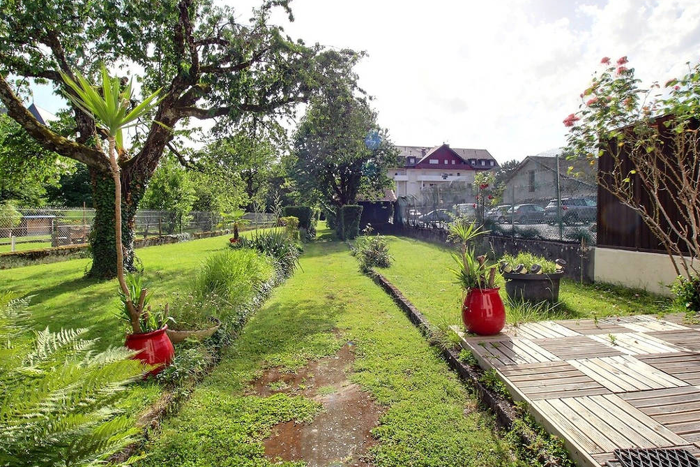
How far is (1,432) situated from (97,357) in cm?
63

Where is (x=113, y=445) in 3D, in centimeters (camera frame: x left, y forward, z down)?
(86, 140, 77)

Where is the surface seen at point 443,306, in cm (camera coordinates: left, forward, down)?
(-140, 553, 108)

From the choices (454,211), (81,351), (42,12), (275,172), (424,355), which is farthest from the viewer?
(275,172)

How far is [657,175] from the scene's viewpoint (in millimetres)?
5038

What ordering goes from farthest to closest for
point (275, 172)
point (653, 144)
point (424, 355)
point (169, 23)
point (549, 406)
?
point (275, 172), point (169, 23), point (653, 144), point (424, 355), point (549, 406)

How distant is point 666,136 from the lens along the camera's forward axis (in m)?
5.35

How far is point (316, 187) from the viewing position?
22.8m

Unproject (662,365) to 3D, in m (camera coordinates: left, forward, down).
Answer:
(-2.62, 3.08, 1.10)

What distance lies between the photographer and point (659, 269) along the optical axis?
18.5 ft

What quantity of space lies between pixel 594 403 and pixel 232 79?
8133 millimetres

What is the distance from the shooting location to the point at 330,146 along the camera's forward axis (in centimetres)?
1004

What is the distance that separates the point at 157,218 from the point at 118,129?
17.3 meters

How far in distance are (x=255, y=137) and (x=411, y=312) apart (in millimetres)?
7248

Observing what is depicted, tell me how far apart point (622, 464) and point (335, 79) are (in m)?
8.11

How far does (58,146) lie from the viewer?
7.51 metres

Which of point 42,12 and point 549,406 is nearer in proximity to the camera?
point 549,406

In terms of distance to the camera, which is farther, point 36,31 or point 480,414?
point 36,31

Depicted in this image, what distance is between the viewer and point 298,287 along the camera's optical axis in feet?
26.0

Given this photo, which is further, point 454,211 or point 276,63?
point 454,211

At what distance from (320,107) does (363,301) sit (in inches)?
187

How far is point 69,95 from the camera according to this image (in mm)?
3266

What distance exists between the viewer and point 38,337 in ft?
5.45
